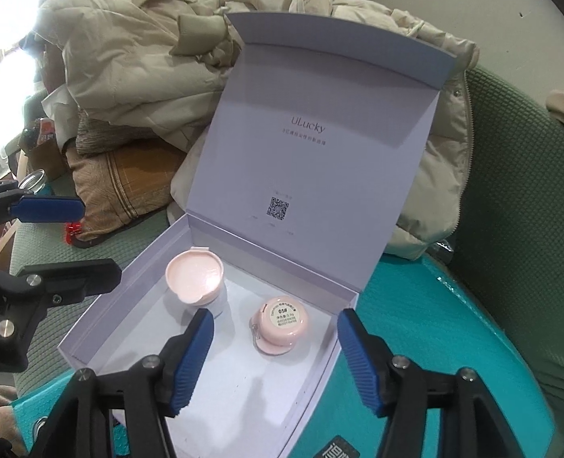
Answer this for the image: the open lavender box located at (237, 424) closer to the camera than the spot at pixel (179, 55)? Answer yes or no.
yes
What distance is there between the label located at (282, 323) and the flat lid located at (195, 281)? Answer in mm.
90
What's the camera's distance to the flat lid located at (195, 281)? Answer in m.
0.215
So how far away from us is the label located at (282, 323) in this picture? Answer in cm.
21.9
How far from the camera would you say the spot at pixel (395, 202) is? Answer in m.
0.206
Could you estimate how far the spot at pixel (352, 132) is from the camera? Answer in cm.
20.9
